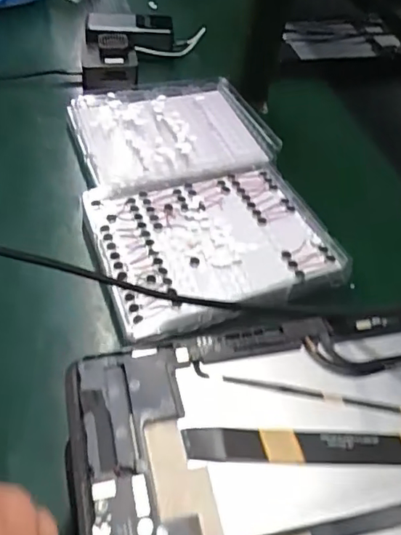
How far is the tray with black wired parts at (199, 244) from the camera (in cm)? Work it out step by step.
Opposite edges: (116, 320), (343, 249)
True size ≈ 22.8 cm
Apparent size = √((343 - 116)² + (320 - 249)²) = 238 px
Focal length ≈ 520 px
Depth = focal length × true size / apparent size = 520 × 22.8 / 238 = 49.8 cm
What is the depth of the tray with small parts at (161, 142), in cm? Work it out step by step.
Opposite edges: (76, 151), (264, 122)
True size ≈ 23.1 cm
Apparent size = √((264 - 76)² + (151 - 122)²) = 190 px
Depth = focal length × true size / apparent size = 520 × 23.1 / 190 = 63.2 cm
